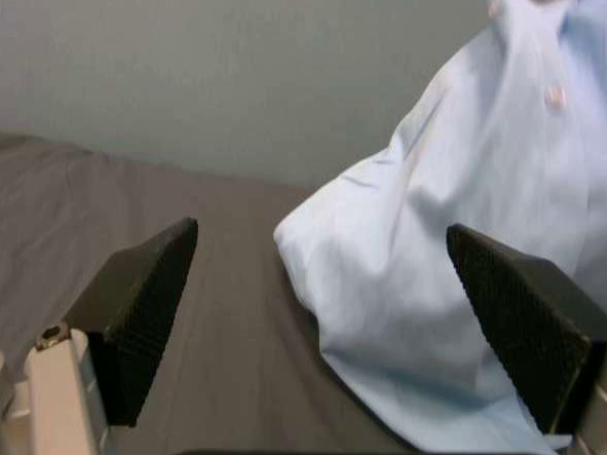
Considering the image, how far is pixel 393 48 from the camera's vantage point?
0.57 m

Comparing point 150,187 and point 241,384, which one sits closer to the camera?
point 241,384

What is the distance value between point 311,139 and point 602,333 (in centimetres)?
55.6

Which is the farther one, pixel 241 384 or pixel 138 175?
pixel 138 175

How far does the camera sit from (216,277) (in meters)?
0.38

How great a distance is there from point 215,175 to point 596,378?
21.83 inches

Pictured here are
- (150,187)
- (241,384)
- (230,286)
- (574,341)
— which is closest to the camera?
(574,341)

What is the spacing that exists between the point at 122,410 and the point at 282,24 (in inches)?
21.27

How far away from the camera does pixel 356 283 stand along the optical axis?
0.27 metres

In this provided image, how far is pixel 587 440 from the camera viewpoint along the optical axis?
77 millimetres

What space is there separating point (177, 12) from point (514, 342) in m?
0.57

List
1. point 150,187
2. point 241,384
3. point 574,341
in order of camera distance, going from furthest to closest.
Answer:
point 150,187 > point 241,384 > point 574,341

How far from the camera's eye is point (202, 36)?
53.3 cm

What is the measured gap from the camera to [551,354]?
0.08 metres

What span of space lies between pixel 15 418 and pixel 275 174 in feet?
1.85

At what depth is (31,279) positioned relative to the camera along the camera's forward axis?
0.32m

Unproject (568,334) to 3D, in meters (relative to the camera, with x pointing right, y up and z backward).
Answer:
(0.061, -0.018, -0.078)

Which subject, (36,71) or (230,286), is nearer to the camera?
(230,286)

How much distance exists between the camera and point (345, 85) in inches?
23.05

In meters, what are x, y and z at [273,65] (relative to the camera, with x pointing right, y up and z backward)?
(-0.051, 0.204, -0.561)

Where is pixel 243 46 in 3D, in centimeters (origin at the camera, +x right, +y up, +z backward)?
(-9.8, 22.1, -54.5)

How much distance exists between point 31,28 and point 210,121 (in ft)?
0.93

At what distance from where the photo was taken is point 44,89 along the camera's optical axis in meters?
0.54
